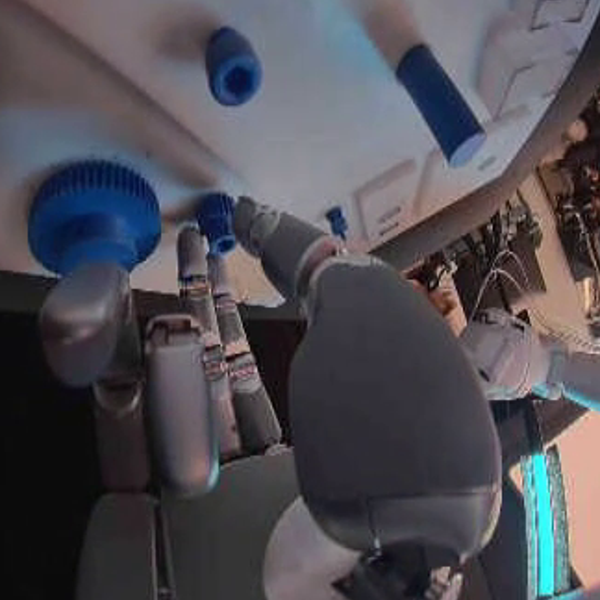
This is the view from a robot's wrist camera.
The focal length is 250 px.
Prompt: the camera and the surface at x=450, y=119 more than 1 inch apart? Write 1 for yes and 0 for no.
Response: 1

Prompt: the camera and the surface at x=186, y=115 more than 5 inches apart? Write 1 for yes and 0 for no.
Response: 0

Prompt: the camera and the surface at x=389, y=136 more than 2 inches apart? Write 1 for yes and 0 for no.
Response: 1

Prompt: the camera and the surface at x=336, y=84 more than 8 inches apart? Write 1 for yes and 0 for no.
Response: 0

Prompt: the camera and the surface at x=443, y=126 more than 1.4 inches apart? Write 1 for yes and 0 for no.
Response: 1

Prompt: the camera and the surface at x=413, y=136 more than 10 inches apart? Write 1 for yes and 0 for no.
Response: 0

